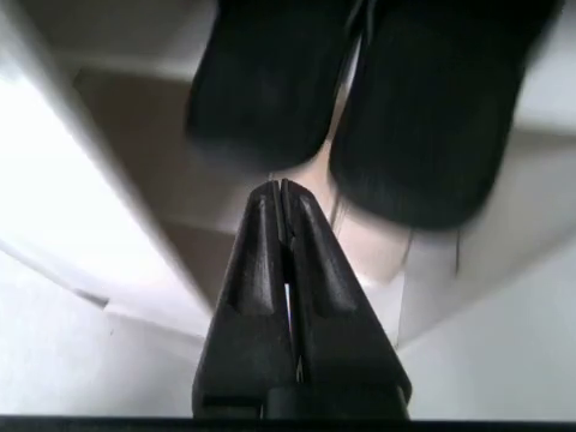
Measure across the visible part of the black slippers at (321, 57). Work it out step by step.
Real size ≈ 17.4 cm
Edge pixels: (215, 20), (511, 123)
Size in the image = sqrt((511 - 215)^2 + (123 - 20)^2) = 313 px
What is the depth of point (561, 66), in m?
0.23
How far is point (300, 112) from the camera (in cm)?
21.1
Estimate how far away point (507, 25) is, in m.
0.21
